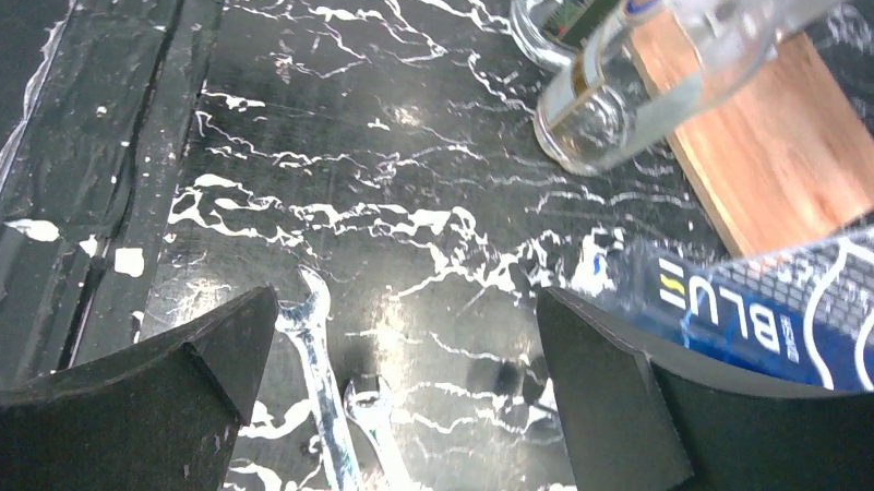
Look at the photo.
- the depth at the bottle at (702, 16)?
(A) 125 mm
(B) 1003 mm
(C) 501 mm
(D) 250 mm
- D
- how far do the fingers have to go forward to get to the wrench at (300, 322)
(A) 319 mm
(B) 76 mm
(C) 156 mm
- B
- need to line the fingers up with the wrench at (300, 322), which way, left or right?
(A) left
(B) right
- A
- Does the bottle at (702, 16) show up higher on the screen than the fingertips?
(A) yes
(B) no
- A
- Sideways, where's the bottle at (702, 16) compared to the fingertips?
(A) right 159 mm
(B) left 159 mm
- A
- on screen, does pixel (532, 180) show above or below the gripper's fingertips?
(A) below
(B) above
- B
